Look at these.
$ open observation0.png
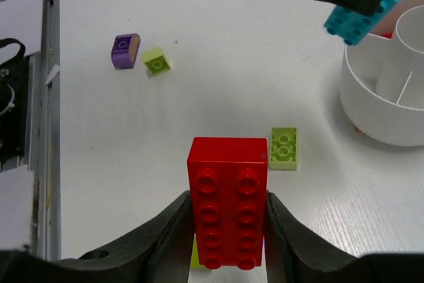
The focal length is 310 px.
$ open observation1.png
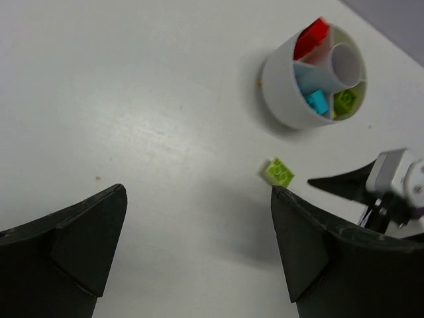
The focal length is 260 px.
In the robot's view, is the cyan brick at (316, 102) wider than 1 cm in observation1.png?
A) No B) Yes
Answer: B
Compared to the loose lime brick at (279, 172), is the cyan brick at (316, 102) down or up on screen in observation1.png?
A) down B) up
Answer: B
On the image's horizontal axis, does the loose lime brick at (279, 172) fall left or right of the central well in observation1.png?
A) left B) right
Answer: A
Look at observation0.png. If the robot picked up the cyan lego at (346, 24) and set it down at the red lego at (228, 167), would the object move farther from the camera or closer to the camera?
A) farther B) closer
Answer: B
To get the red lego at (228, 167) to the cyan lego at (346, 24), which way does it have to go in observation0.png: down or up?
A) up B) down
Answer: A
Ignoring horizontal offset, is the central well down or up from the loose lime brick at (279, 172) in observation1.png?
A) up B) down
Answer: A
